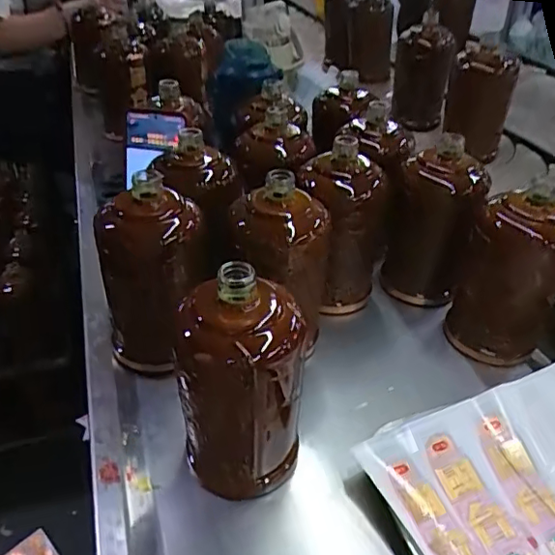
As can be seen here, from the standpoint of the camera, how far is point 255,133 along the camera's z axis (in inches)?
25.81

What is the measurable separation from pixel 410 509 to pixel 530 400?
15.5cm

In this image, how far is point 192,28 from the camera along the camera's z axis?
1116 mm

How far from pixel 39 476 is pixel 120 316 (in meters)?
0.82

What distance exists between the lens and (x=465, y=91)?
32.55 inches

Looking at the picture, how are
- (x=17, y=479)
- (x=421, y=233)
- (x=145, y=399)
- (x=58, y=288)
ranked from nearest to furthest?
(x=145, y=399) → (x=421, y=233) → (x=58, y=288) → (x=17, y=479)

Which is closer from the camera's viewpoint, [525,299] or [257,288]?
[257,288]

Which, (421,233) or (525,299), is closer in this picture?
(525,299)

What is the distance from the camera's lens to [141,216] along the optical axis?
0.45 meters

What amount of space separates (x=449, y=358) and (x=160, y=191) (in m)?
0.34

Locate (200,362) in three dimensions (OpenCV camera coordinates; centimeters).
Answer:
(-4.9, 5.4, 35.6)

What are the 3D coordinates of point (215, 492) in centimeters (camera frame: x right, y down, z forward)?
(-4.8, 16.6, 42.8)

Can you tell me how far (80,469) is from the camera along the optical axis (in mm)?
1164

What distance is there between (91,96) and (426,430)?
41.00 inches

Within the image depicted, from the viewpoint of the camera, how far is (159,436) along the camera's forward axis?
464mm

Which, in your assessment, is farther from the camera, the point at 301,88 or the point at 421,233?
the point at 301,88

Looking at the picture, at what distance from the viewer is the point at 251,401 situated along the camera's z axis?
0.36 meters

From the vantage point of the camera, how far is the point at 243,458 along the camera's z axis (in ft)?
1.31

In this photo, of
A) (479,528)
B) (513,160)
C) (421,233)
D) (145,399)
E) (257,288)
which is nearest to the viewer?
(257,288)

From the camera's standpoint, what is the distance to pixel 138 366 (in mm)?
524

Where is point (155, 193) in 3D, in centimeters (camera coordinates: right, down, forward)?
(-10.2, -7.0, 46.3)

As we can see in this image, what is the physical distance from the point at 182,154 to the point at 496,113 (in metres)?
0.53

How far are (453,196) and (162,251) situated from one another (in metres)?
0.31
